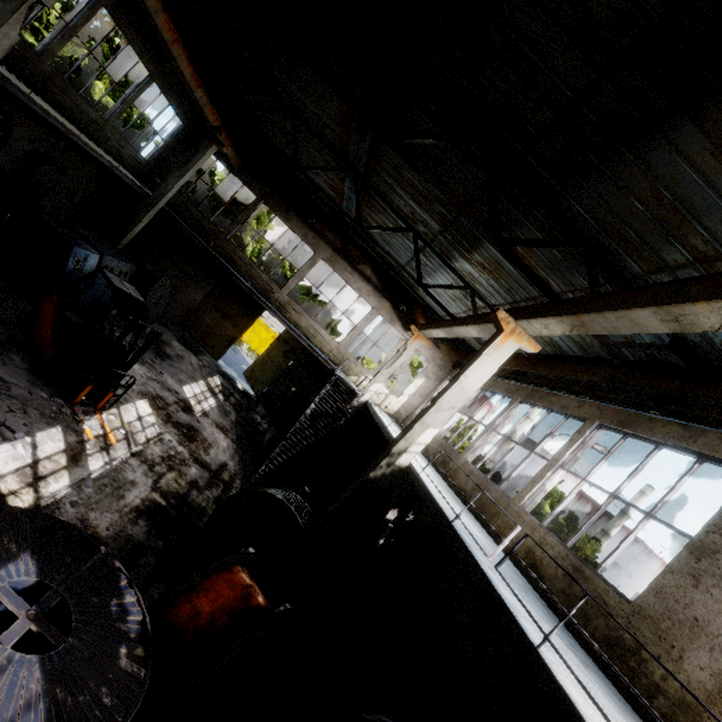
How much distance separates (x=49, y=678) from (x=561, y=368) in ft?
44.5

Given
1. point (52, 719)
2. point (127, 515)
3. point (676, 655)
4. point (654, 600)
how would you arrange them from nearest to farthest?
point (52, 719) < point (676, 655) < point (654, 600) < point (127, 515)

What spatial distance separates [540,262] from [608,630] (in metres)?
7.47

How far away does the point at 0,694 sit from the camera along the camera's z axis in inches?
108

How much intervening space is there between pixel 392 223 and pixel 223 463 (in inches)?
413

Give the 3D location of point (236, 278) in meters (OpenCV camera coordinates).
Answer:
(-5.72, -3.81, 19.94)

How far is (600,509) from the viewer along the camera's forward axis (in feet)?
27.9

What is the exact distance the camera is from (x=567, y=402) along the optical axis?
39.4 feet

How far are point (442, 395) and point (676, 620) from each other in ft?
16.6

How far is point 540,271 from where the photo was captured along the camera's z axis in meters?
11.1

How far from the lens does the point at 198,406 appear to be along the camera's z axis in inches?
603

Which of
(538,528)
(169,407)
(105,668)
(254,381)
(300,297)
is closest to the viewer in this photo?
(105,668)

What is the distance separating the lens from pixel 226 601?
5.22 metres

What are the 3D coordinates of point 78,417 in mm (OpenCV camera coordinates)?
(-5862, 1157, 9019)

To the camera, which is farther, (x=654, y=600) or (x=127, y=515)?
(x=127, y=515)

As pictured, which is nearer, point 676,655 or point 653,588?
point 676,655

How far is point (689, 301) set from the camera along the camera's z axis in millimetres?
5098

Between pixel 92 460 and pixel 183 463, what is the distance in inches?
115

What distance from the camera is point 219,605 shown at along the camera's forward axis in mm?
5153

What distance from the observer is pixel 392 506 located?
15979 millimetres

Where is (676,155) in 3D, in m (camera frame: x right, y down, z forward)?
(4.07, -2.67, 5.87)

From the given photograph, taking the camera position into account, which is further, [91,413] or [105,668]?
[91,413]

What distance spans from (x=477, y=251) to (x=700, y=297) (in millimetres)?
8398
